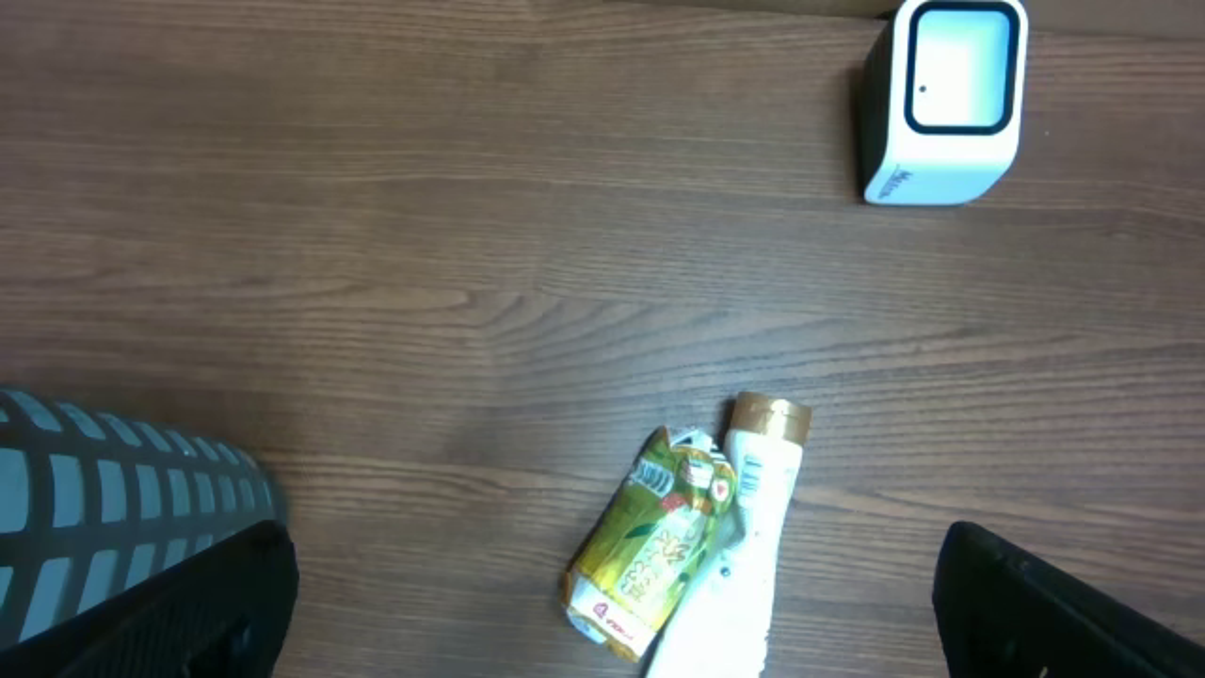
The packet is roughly 0.07 m across.
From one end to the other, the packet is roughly 0.14 m.
